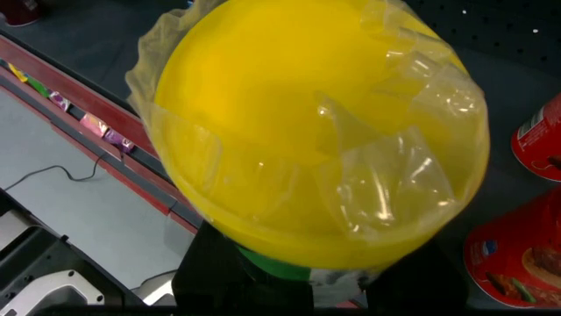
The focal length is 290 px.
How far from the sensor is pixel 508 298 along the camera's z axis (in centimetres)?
19.5

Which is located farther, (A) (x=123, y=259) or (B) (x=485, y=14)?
(A) (x=123, y=259)

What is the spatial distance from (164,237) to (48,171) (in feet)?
2.338

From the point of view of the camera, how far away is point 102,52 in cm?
40.6

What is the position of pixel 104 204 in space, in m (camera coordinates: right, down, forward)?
(-0.779, 0.204, 1.286)

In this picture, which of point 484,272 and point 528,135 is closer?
point 484,272

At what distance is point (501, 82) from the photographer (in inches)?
12.74

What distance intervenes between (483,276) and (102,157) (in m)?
1.456

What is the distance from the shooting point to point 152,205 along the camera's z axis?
3.915 feet

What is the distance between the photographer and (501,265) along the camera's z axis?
0.187m

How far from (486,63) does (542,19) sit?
0.059 m

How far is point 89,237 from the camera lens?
1.224 meters

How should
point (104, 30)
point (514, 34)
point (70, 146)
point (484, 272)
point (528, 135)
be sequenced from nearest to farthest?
point (484, 272) < point (528, 135) < point (514, 34) < point (104, 30) < point (70, 146)

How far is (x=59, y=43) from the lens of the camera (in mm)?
425

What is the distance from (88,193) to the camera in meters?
1.315

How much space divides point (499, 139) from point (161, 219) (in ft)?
3.993

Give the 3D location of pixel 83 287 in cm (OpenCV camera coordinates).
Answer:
(-27.9, 18.4, 41.1)

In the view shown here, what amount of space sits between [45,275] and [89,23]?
388mm

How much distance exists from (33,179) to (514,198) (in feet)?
5.808

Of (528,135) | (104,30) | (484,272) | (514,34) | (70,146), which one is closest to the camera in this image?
(484,272)

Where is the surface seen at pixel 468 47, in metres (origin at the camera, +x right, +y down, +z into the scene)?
(0.235, -0.137, 0.354)

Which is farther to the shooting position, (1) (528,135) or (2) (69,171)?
(2) (69,171)

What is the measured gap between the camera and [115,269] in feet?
3.811
